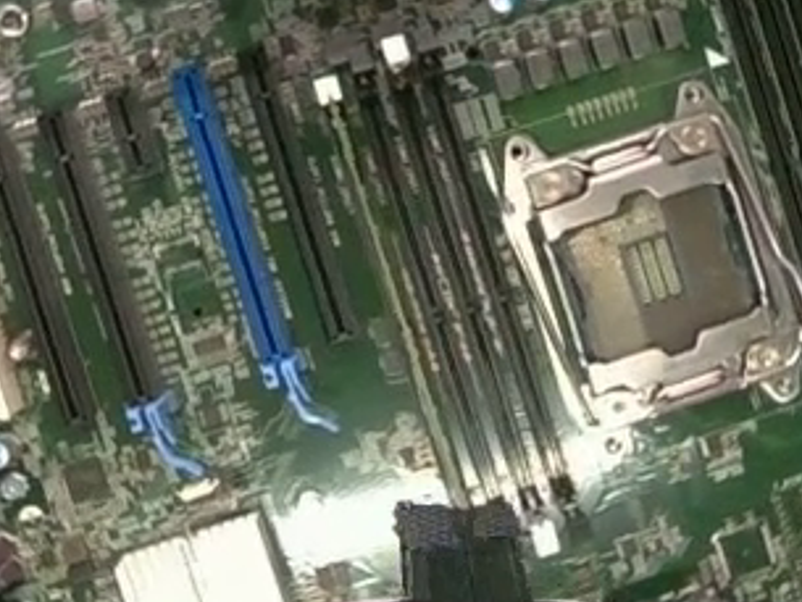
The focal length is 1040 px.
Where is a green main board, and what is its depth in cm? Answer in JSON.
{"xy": [753, 508], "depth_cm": 32.2}
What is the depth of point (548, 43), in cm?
31.8
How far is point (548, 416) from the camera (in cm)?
31.6
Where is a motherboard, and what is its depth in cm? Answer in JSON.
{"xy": [290, 219], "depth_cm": 30.7}
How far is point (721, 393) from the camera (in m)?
0.317
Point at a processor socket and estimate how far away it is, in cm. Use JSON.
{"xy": [640, 232], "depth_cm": 31.8}
